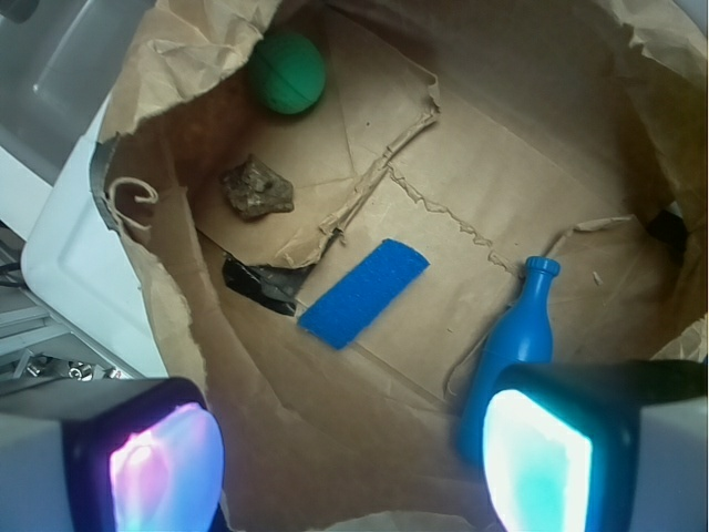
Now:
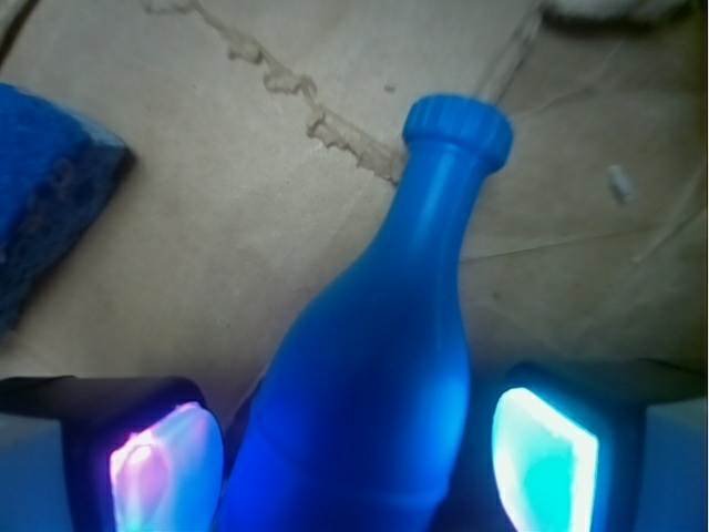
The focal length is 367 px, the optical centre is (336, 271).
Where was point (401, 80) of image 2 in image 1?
[521, 241]
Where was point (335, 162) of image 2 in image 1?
[497, 269]
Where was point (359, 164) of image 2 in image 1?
[505, 270]
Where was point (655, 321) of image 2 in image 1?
[612, 328]
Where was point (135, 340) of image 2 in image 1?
[412, 338]
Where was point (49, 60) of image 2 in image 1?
[383, 223]
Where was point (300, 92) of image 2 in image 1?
[486, 245]
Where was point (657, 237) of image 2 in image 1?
[611, 297]
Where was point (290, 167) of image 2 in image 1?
[481, 271]
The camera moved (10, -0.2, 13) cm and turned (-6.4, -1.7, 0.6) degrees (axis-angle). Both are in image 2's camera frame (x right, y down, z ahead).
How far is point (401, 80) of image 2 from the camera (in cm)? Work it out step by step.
In image 1: (521, 241)
Lens distortion: small
With the camera's turn undone = (521, 241) rotated by (6.4, 1.7, -0.6) degrees = (537, 196)
Parallax in x = 537 − 401 = 136 px
Pixels from centre = 537 − 336 = 201 px
Depth = (focal length × move right − pixels from centre × move ahead) ÷ parallax = (367 × 10 − 201 × 13) ÷ 136 = (3670 − 2613) ÷ 136 = 1057 ÷ 136 = 7.8 cm
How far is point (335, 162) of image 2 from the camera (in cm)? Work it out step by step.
In image 1: (497, 269)
Lens distortion: small
With the camera's turn undone = (497, 269) rotated by (6.4, 1.7, -0.6) degrees = (511, 226)
Parallax in x = 511 − 335 = 176 px
Pixels from centre = 511 − 336 = 175 px
Depth = (focal length × move right − pixels from centre × move ahead) ÷ parallax = (367 × 10 − 175 × 13) ÷ 176 = (3670 − 2275) ÷ 176 = 1395 ÷ 176 = 7.9 cm
